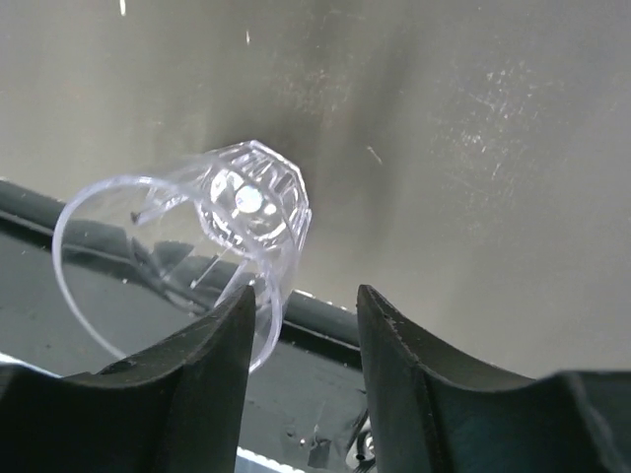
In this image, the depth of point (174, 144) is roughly 8 in.
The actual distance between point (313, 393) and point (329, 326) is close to 2 in.
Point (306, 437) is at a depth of 11 in.
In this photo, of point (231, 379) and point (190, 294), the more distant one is point (190, 294).
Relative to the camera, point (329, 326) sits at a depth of 10 in.
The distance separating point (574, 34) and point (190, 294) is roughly 9 in.
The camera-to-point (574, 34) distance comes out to 6 in.
